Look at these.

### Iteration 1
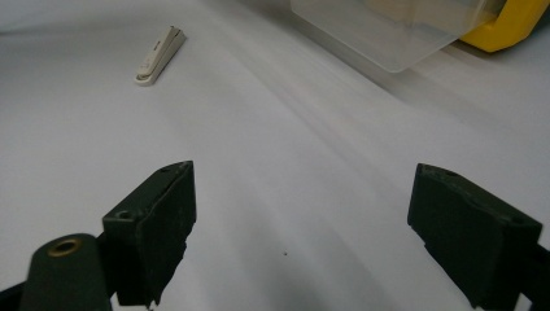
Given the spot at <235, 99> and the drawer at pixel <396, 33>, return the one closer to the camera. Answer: The drawer at pixel <396, 33>.

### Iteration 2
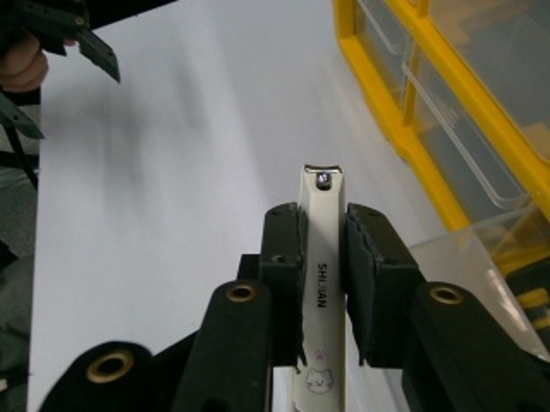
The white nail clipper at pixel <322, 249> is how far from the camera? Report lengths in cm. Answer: 8.8 cm.
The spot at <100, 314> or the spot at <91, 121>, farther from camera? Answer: The spot at <91, 121>.
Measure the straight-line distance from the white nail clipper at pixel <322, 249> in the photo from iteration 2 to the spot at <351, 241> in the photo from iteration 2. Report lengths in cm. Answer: 0.7 cm.

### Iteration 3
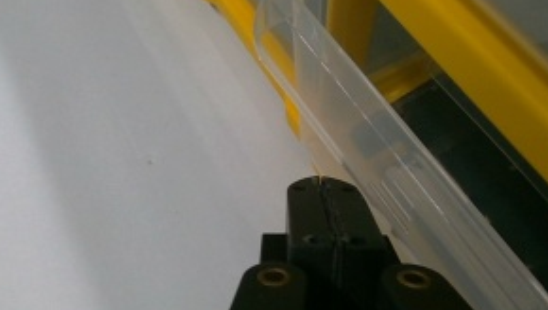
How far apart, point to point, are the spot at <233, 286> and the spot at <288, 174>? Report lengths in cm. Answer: 5.7 cm.
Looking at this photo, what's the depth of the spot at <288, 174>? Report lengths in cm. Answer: 19.6 cm.
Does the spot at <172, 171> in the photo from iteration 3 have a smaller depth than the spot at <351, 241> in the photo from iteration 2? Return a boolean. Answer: False
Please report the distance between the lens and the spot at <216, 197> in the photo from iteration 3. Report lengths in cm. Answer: 19.4 cm.

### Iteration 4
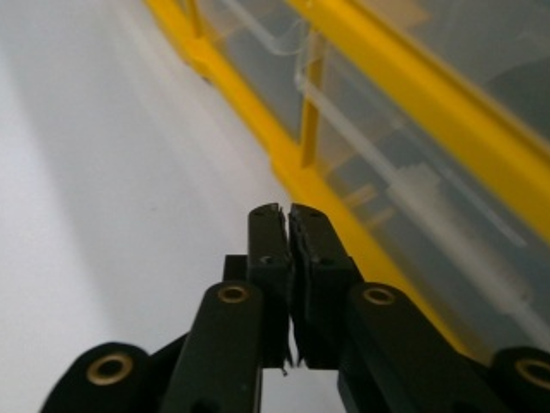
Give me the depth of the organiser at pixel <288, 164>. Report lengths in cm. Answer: 19.6 cm.
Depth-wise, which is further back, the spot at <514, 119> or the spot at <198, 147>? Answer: The spot at <198, 147>.
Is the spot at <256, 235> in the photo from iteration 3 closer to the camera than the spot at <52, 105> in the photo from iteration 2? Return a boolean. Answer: True
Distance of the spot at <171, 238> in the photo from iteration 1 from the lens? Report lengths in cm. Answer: 7.3 cm.
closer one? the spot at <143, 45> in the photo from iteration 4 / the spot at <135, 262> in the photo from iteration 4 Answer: The spot at <135, 262> in the photo from iteration 4.
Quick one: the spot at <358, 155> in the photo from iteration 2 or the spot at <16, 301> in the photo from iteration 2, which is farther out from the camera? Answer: The spot at <16, 301> in the photo from iteration 2.
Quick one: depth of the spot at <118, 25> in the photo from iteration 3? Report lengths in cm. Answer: 24.7 cm.
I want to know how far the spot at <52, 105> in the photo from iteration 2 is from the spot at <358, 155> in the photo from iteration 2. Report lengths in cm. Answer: 35.1 cm.
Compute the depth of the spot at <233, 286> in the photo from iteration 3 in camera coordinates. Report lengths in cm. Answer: 17.5 cm.
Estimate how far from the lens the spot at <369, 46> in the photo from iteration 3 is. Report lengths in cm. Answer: 14.9 cm.
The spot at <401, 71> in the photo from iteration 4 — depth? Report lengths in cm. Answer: 9.5 cm.
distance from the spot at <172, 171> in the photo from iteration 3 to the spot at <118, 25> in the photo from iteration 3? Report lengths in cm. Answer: 10.4 cm.
